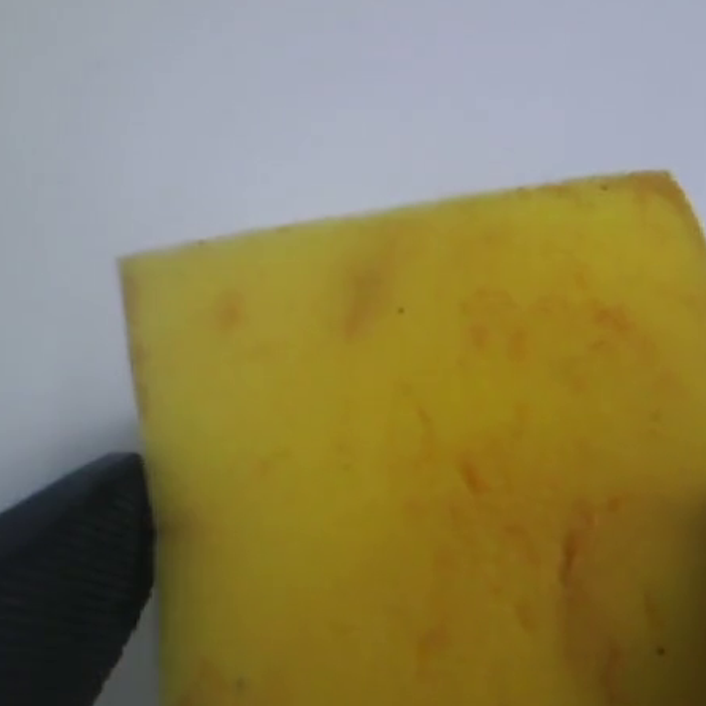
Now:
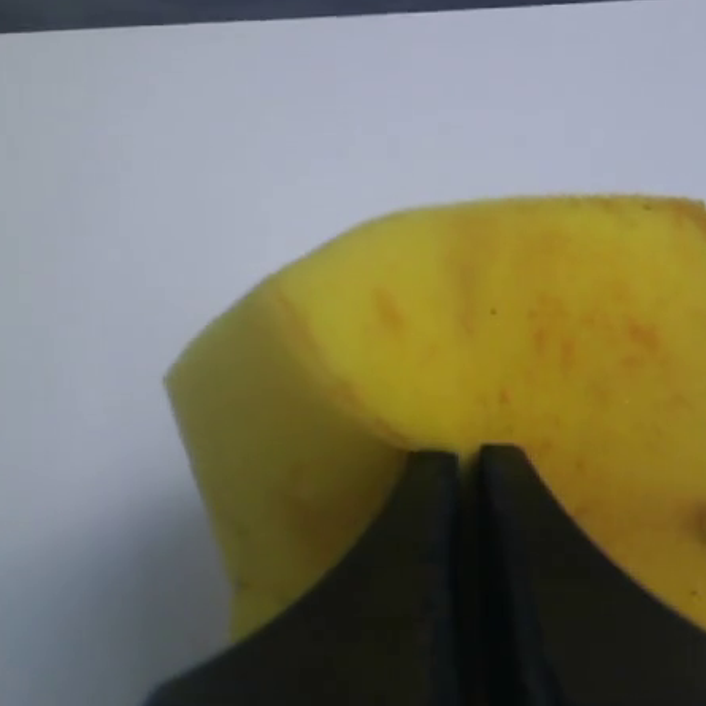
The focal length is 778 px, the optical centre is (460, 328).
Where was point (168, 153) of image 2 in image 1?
[152, 54]
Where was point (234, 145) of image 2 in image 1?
[225, 49]
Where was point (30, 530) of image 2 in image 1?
out of view
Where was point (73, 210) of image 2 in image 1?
[43, 112]
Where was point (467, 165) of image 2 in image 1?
[484, 82]
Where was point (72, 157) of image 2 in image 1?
[44, 55]
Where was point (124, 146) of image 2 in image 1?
[102, 45]
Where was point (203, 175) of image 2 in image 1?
[190, 80]
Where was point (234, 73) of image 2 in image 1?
out of view
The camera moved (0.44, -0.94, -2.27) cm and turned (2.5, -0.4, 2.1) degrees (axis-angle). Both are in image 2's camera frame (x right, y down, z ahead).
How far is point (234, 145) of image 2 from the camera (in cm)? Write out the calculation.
Match in image 1: (225, 49)
Lens distortion: small
Corrected for the turn = (225, 49) rotated by (-2.5, 0.4, -2.1) degrees = (225, 96)
Shift in y = 96 - 145 = -49 px
Pixels from centre = 96 - 328 = -232 px
Depth = (focal length * move down - pixels from centre * move ahead) / shift = (778 * (-0.94) - (-232) * (-2.27)) / (-49) = (-731.32 - 526.64) / (-49) = -1257.96 / (-49) = 25.7 cm
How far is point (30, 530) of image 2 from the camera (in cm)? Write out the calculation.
Match in image 1: out of view, so can't triangulate
Estimated depth ~ 20.0 cm
